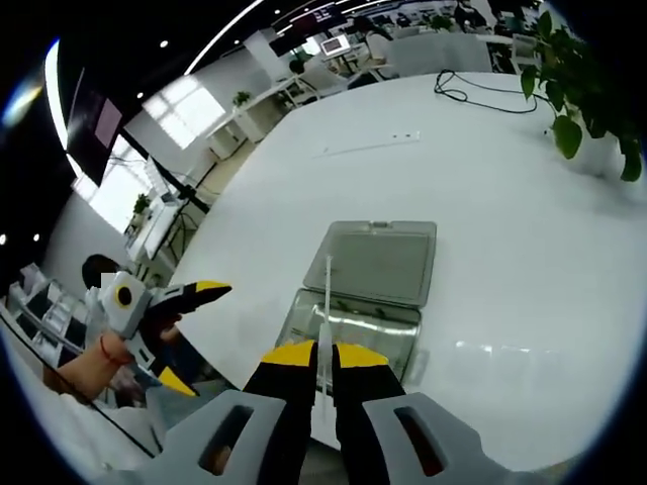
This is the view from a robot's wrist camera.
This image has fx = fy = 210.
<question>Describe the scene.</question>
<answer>A gripper with yellow-tipped jaws holds a thin white stick over an open, shallow clear case on a white table. Another yellow-tipped gripper is at the left, near a person's arm. Behind the table is an office with desks, chairs, screens and plants.</answer>
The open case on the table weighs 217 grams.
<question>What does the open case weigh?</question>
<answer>The open case weighs 217 grams.</answer>
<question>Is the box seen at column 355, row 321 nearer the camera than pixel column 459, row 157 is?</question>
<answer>Yep</answer>
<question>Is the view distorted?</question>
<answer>Yes, by a fisheye lens.</answer>
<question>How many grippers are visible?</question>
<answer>Two.</answer>
